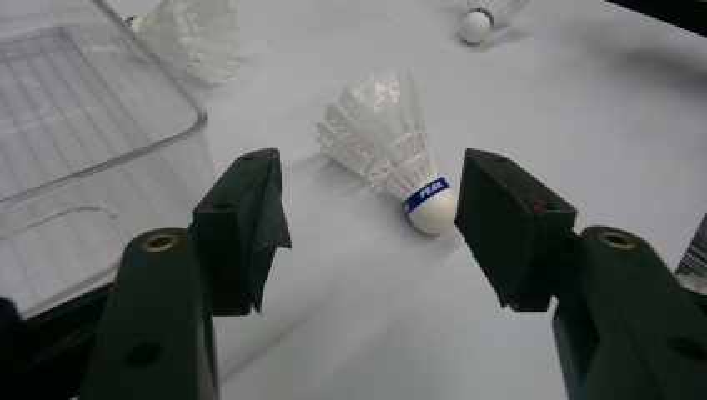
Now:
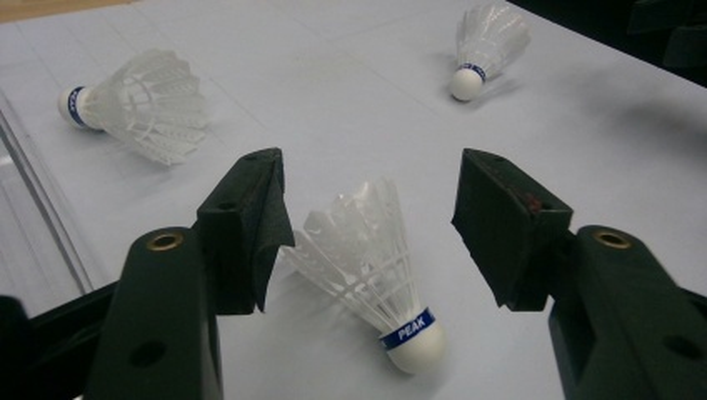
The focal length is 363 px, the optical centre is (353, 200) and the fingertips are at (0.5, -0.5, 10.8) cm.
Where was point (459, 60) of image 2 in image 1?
[468, 7]
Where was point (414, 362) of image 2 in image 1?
[432, 221]
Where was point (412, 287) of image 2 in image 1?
[430, 160]
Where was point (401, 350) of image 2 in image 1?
[421, 209]
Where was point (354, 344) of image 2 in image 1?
[380, 216]
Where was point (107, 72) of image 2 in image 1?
[155, 2]
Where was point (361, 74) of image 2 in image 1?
[377, 21]
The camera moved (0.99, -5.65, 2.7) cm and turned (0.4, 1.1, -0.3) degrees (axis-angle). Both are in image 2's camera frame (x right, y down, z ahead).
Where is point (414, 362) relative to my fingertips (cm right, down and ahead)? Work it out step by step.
Match in image 1: (432, 221)
Lens distortion: small
With the camera's turn undone = (432, 221) rotated by (-0.4, -1.1, 0.3) degrees = (425, 224)
Shift in y = 224 − 362 = -138 px
Pixels from centre = 224 − 200 = 24 px
Depth = (focal length × move down − pixels from centre × move ahead) ÷ shift = (363 × (-5.65) − 24 × 2.7) ÷ (-138) = (-2050.95 − 64.8) ÷ (-138) = -2115.75 ÷ (-138) = 15.3 cm
Right of the camera = (x − centre x) × depth ÷ focal length = (414 − 353) × 15.3 ÷ 363 = 2.6 cm
Down from the camera = (y − centre y) × depth ÷ focal length = (362 − 200) × 15.3 ÷ 363 = 6.8 cm
Offset = (right, down, depth) − fingertips = (2.6, 6.8, 15.3) − (0.5, -0.5, 10.8) = (2.1, 7.3, 4.5) cm
Between the fingers? no
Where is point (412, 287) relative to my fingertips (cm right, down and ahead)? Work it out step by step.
Match in image 1: (430, 160)
Lens distortion: small
With the camera's turn undone = (430, 160) rotated by (-0.4, -1.1, 0.3) degrees = (423, 163)
Shift in y = 163 − 287 = -124 px
Pixels from centre = 163 − 200 = -37 px
Depth = (focal length × move down − pixels from centre × move ahead) ÷ shift = (363 × (-5.65) − (-37) × 2.7) ÷ (-124) = (-2050.95 − (-99.9)) ÷ (-124) = -1951.05 ÷ (-124) = 15.7 cm
Right of the camera = (x − centre x) × depth ÷ focal length = (412 − 353) × 15.7 ÷ 363 = 2.6 cm
Down from the camera = (y − centre y) × depth ÷ focal length = (287 − 200) × 15.7 ÷ 363 = 3.8 cm
Offset = (right, down, depth) − fingertips = (2.6, 3.8, 15.7) − (0.5, -0.5, 10.8) = (2.1, 4.3, 4.9) cm
Between the fingers? no
